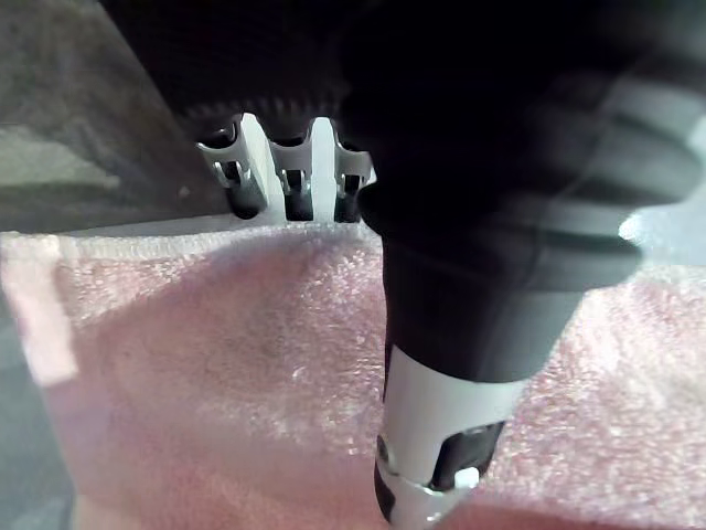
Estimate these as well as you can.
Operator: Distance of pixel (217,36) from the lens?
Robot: Its depth is about 2.5in.
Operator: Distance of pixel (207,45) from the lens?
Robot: Its depth is about 2.6in.
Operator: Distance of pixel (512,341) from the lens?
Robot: Its depth is about 2.5in.
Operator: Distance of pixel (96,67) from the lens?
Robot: Its depth is about 5.1in.
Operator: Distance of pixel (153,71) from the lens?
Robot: Its depth is about 2.9in.
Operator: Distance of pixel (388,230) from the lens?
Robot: Its depth is about 2.6in.
